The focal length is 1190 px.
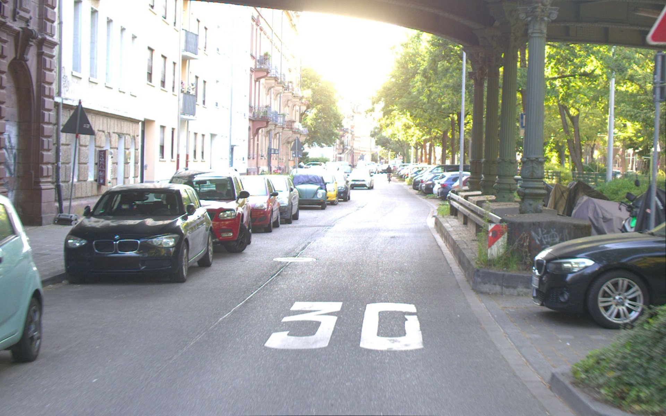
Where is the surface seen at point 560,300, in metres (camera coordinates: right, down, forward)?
(2.45, 1.02, 12.66)

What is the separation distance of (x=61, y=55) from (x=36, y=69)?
4.34 ft

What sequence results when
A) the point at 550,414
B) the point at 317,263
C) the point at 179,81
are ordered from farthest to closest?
the point at 179,81 > the point at 317,263 > the point at 550,414

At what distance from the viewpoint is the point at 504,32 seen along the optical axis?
2610 cm

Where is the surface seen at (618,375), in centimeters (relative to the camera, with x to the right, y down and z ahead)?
(189, 112, 781)

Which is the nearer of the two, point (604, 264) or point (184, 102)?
point (604, 264)

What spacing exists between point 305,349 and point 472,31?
20.3m

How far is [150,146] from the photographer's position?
41.6 m

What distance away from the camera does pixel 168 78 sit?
149ft

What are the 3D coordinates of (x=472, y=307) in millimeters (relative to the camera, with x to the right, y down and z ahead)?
(1755, 1275, 14692)

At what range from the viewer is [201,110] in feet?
172

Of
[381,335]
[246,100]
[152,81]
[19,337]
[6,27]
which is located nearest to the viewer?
[19,337]

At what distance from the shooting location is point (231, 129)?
67.1 meters

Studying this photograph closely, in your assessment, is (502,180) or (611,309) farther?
(502,180)

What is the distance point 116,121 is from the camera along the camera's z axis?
116 ft

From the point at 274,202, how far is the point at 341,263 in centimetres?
931

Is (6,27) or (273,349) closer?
(273,349)

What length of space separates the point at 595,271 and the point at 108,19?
24.2 meters

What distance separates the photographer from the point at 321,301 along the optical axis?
50.5ft

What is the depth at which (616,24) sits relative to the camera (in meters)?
28.2

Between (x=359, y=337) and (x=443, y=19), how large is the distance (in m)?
18.9

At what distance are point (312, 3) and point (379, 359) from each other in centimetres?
1802

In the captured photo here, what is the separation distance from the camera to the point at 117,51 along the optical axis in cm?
3556
